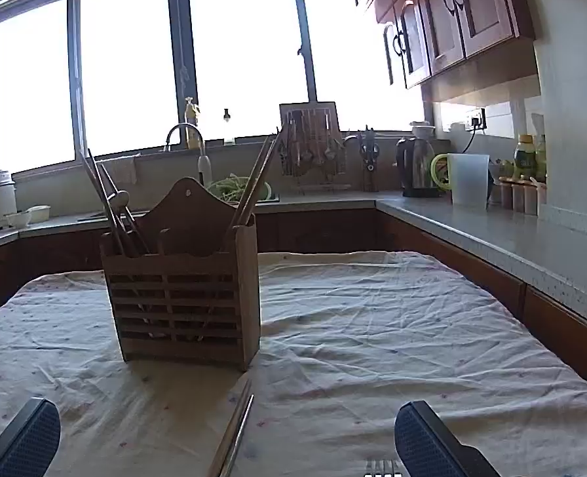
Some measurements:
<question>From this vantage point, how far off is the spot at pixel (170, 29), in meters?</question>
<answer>It's about 1.99 m away.</answer>
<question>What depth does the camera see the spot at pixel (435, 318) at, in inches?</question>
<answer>Looks like 19 in.</answer>
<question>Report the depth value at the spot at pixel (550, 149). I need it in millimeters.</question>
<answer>842 mm, roughly.</answer>
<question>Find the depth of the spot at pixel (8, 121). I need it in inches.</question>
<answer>Around 79 in.</answer>
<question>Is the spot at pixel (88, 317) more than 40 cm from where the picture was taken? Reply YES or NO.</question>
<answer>YES</answer>
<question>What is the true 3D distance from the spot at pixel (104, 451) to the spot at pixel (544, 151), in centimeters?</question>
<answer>Around 136 cm.</answer>
